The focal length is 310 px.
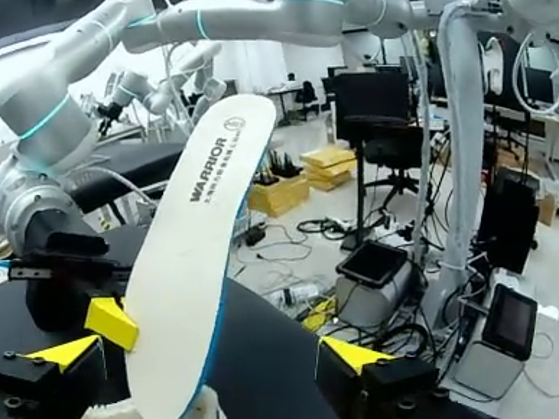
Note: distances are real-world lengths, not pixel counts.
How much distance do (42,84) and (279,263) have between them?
1622mm

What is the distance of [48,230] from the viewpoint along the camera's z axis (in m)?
0.22

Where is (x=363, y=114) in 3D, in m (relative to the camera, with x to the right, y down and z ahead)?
(0.449, -0.487, 1.498)

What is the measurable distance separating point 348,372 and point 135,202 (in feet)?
7.66

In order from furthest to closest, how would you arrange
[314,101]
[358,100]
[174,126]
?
[314,101], [174,126], [358,100]

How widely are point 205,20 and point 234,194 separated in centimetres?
46.1

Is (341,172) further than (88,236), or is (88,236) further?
(341,172)

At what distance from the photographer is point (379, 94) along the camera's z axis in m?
1.38

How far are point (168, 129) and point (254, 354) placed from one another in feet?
6.80

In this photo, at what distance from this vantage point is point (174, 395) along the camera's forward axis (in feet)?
0.48

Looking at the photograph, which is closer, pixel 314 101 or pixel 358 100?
pixel 358 100

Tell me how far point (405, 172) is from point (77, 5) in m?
4.91

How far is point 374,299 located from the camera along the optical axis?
1.00 m

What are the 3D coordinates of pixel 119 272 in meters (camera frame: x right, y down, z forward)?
(-0.148, 0.058, 0.251)

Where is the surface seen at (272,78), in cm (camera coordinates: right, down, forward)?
(-5.1, -284.0, 624.4)

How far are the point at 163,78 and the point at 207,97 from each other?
1.473 ft

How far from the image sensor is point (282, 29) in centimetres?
46.8

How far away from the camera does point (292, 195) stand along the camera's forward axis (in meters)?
2.46

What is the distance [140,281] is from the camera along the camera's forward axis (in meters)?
0.19

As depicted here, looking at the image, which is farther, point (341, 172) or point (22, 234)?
point (341, 172)

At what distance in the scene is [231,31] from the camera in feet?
1.60

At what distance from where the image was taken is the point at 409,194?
7.817ft

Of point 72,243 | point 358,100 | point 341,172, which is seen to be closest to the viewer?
point 72,243
